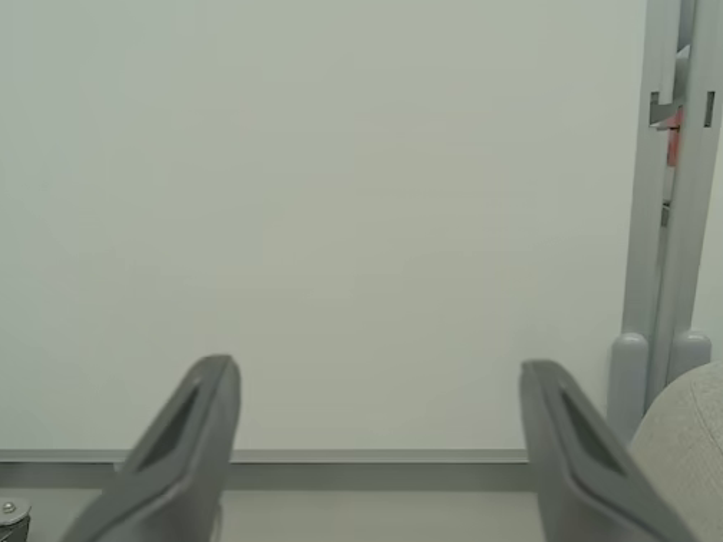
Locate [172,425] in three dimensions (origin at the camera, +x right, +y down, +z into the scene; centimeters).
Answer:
(-2.5, 2.1, 9.2)

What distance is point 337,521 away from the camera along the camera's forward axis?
865 millimetres

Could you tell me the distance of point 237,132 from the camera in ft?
2.50

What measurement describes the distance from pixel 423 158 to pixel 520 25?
15.8 centimetres

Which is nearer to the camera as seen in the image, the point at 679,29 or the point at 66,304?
the point at 679,29

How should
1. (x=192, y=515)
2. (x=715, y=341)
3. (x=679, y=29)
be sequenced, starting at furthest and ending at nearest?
(x=715, y=341), (x=679, y=29), (x=192, y=515)

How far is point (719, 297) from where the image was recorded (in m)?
0.76

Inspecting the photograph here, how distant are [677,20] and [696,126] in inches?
4.07

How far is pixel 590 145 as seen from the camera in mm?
729

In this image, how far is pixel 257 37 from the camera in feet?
2.39

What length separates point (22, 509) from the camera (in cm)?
82.3

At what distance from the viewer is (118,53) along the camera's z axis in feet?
2.45

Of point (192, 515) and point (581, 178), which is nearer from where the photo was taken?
point (192, 515)

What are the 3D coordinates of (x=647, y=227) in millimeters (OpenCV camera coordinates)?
(302, -45, 751)

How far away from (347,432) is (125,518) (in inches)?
32.06

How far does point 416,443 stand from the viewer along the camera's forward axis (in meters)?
0.87

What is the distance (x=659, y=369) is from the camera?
79.2cm

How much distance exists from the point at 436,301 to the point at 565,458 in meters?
0.72

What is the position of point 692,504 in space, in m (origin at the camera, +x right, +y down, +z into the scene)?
(0.201, 0.142, 0.419)

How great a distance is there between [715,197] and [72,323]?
745mm

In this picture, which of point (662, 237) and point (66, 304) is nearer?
point (662, 237)

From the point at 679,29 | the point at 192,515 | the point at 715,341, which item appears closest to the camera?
the point at 192,515

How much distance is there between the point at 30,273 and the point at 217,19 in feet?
1.24
